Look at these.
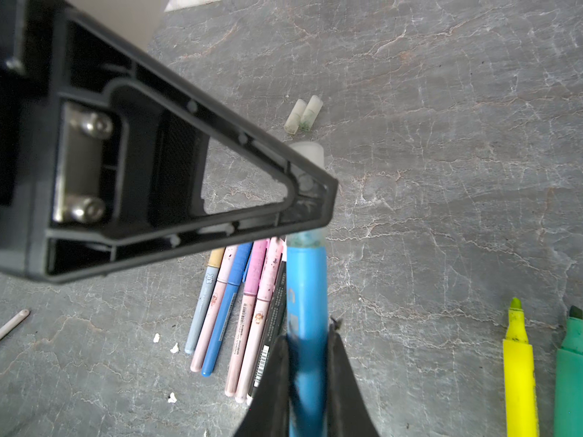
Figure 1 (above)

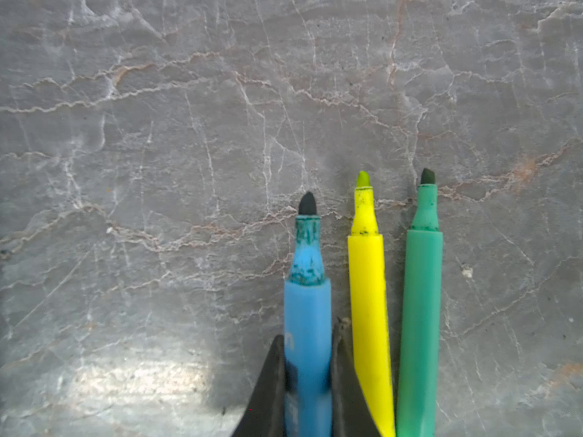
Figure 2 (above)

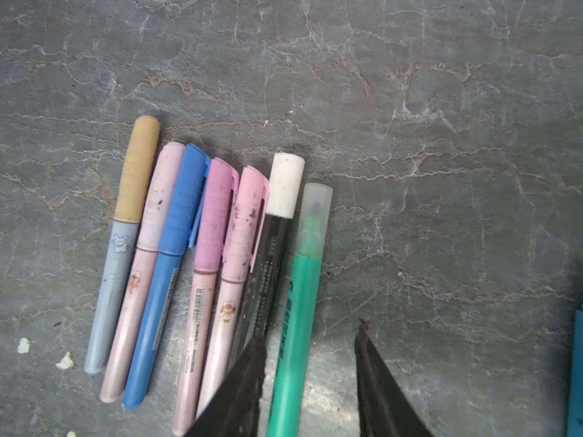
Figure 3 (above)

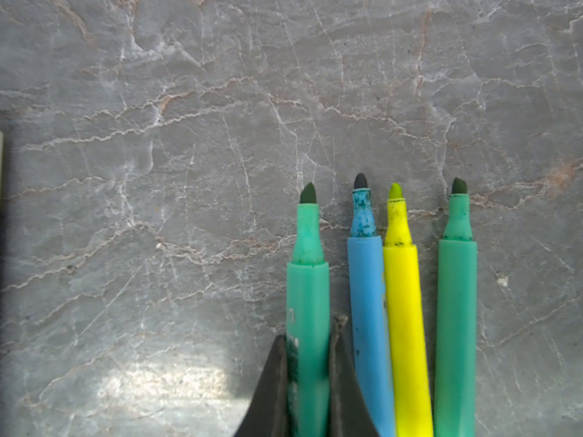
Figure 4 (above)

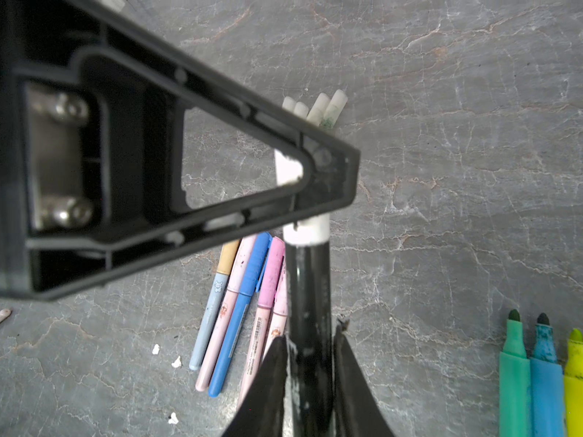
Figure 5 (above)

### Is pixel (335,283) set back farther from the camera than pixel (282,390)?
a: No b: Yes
b: Yes

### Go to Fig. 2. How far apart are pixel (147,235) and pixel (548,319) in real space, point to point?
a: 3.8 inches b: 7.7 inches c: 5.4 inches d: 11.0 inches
b: 7.7 inches

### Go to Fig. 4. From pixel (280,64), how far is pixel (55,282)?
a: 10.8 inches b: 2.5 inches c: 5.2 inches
c: 5.2 inches

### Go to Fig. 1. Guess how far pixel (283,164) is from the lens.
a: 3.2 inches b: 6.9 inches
a: 3.2 inches

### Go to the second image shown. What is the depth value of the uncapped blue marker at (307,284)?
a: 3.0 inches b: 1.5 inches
a: 3.0 inches

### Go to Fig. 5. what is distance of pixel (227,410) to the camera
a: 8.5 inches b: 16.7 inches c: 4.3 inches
a: 8.5 inches

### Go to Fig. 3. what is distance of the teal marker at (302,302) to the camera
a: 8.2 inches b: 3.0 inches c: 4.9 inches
c: 4.9 inches

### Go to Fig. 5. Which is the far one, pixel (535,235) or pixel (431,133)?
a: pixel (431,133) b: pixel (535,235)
a: pixel (431,133)

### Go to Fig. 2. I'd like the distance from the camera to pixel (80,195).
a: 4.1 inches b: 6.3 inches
a: 4.1 inches

